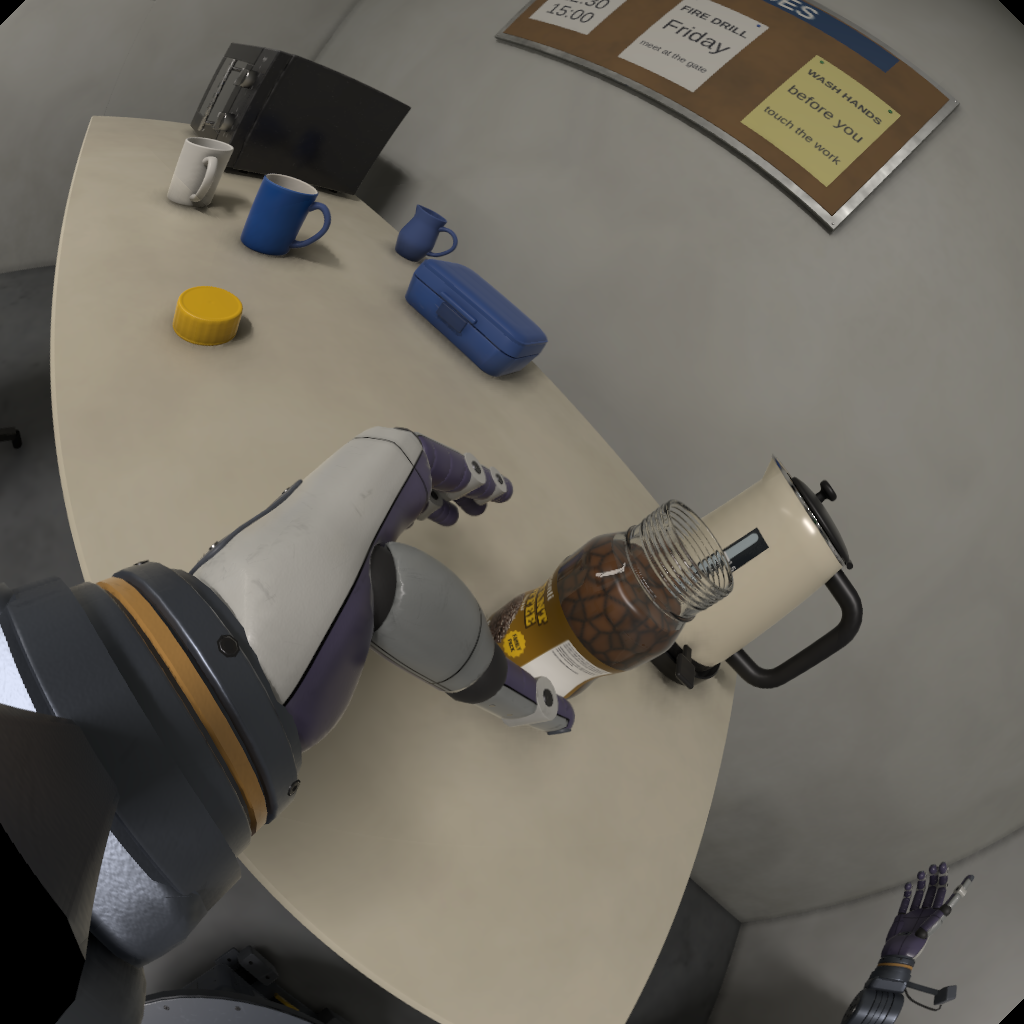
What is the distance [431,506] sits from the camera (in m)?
0.22

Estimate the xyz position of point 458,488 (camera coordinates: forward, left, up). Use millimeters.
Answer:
(173, 22, 10)

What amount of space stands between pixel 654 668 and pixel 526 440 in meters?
0.30

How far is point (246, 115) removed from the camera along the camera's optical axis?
42.0cm

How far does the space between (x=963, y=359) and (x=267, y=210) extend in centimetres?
113.0

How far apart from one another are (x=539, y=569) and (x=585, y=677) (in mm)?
155

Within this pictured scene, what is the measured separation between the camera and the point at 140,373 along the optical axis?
222 mm

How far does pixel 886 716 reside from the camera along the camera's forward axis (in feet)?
2.10

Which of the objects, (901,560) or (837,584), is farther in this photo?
(901,560)

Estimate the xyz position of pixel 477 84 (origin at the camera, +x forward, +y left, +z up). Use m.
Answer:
(0.713, 0.091, 1.125)

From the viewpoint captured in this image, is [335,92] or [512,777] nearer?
[512,777]

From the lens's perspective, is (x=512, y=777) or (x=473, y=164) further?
(x=473, y=164)

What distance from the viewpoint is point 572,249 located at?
769 millimetres

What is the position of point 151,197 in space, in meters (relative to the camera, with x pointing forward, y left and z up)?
(0.329, 0.517, 0.451)

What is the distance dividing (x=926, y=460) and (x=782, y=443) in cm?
31.1

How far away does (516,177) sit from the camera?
0.77 meters

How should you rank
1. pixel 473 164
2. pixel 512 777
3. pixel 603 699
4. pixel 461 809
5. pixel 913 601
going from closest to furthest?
1. pixel 461 809
2. pixel 512 777
3. pixel 603 699
4. pixel 913 601
5. pixel 473 164

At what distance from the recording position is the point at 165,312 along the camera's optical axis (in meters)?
0.27

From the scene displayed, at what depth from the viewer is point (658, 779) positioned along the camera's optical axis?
1.001 ft

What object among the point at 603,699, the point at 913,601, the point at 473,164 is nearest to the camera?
the point at 603,699

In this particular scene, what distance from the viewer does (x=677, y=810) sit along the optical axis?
11.52 inches

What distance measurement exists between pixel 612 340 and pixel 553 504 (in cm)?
49.0

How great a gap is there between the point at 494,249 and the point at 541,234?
0.12 meters
